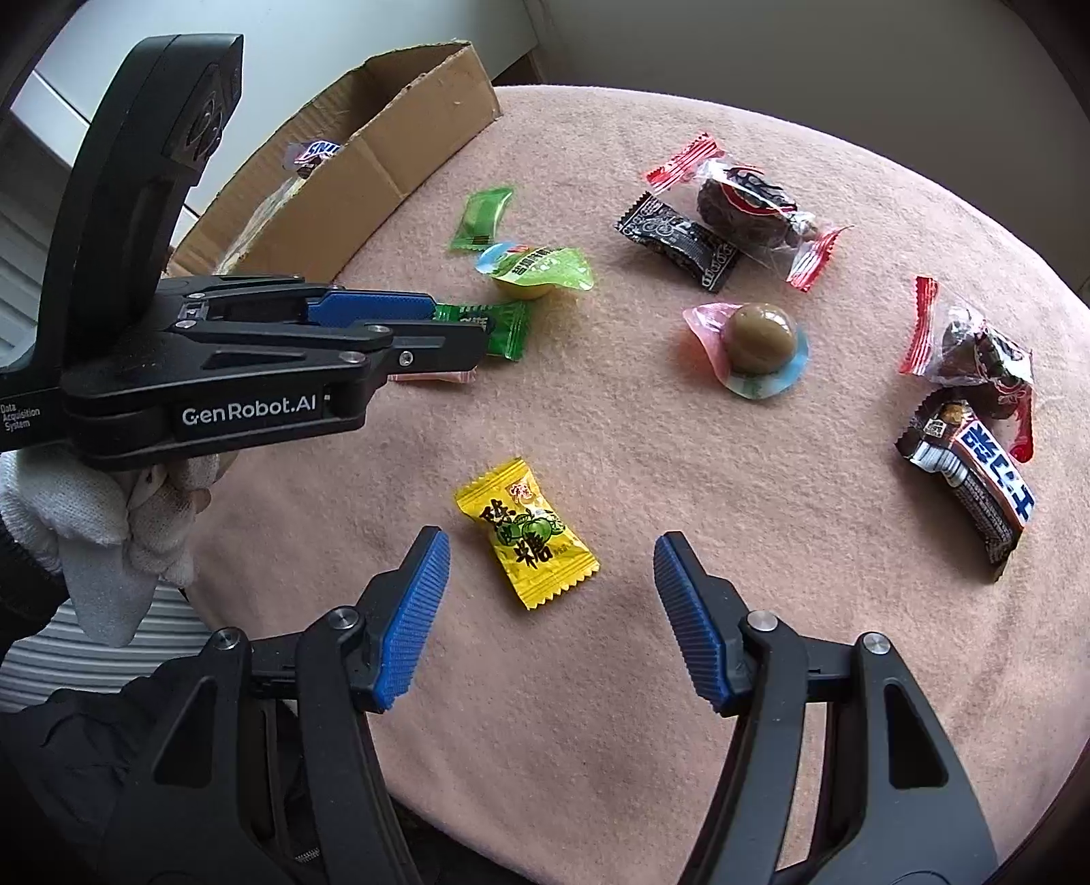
Q: Does the yellow candy packet span more than 0.04m in width? Write 1 for yes and 0 for no.
A: 0
Q: Measured from the camera's view, what's the offset of the yellow candy packet at <543, 557> from the cardboard box at <407, 109> in left/right, up/down and forward/back? Use meters.
A: right by 0.077, down by 0.222, back by 0.041
